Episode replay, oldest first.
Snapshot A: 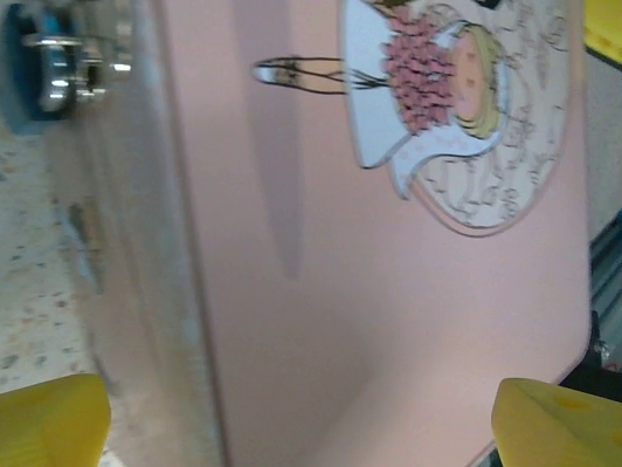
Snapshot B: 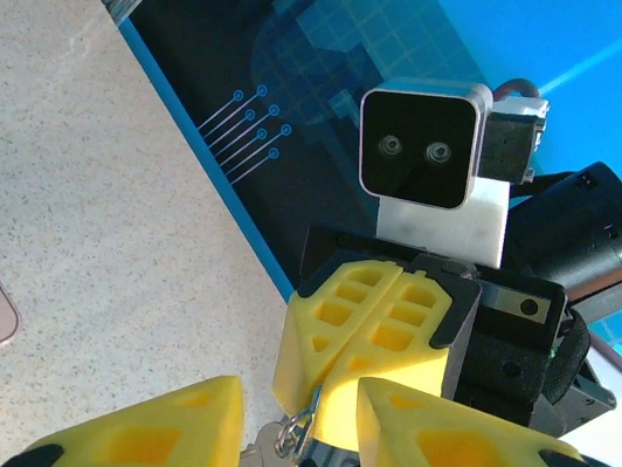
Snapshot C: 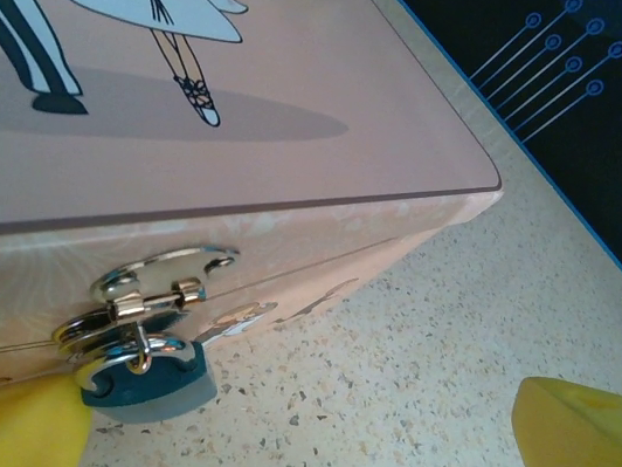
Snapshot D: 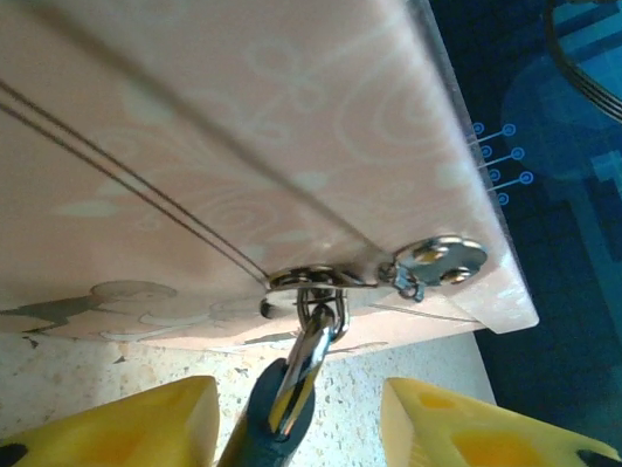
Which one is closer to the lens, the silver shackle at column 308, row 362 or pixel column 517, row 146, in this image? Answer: That would be the silver shackle at column 308, row 362.
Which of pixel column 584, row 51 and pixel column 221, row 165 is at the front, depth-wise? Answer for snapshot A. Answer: Pixel column 221, row 165 is closer to the camera.
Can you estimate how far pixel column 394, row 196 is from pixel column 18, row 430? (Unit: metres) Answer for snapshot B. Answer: I get 0.337 m.
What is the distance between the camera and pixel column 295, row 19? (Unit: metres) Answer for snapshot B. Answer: Close to 0.677 m.
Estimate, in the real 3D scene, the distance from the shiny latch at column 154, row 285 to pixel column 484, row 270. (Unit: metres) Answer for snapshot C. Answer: Close to 0.268 m.
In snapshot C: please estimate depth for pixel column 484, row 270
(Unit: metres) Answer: Somewhere near 0.302 m.
